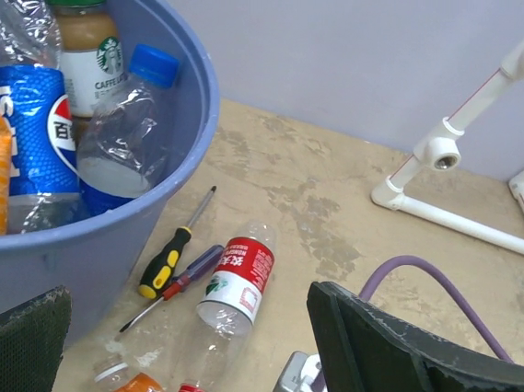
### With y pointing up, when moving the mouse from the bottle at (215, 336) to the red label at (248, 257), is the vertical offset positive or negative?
positive

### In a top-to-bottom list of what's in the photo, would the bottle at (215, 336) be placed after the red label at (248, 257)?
yes

